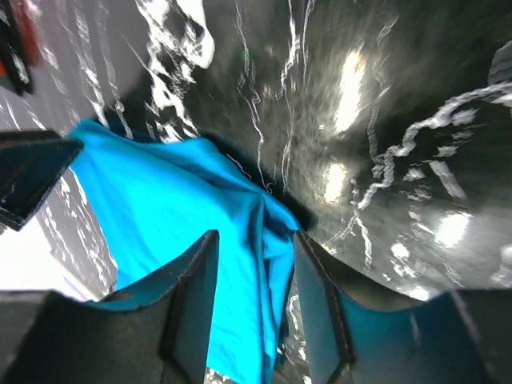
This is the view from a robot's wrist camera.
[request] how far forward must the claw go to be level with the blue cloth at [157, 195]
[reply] 6.6 cm
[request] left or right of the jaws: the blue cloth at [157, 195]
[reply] left
